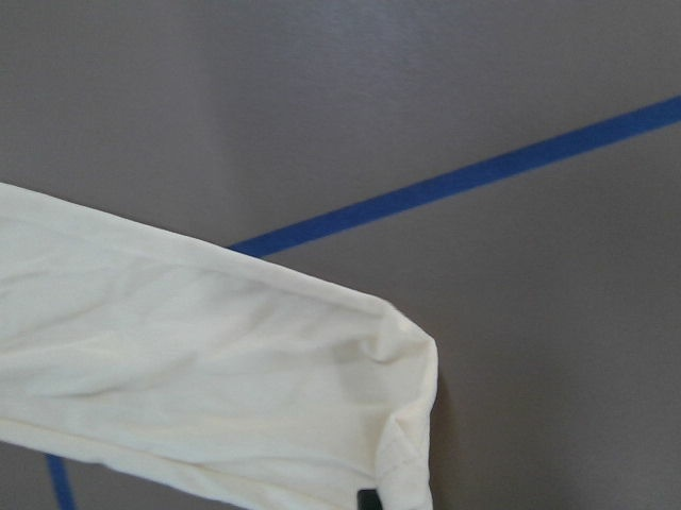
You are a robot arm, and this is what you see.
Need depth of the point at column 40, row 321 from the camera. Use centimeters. Around 25.0 centimeters.
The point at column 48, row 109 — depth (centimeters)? I'd estimate 25.1 centimeters.
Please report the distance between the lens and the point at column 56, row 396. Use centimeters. I'd say 24.7 centimeters.
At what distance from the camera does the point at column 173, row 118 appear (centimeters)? The point at column 173, row 118 sits about 23.8 centimeters away.
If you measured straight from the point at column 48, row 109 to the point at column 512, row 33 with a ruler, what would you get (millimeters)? ~228 millimeters
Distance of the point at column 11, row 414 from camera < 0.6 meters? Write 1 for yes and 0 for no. 1
